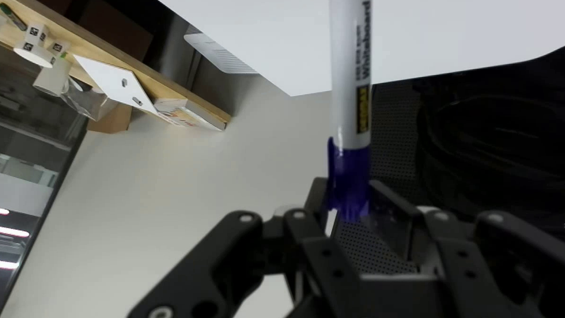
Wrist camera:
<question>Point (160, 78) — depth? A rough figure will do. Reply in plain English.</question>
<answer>About 119 cm from the camera.</answer>
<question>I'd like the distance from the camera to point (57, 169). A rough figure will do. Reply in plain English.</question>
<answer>It's about 253 cm away.</answer>
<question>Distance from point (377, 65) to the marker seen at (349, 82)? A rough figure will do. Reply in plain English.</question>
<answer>49 cm</answer>
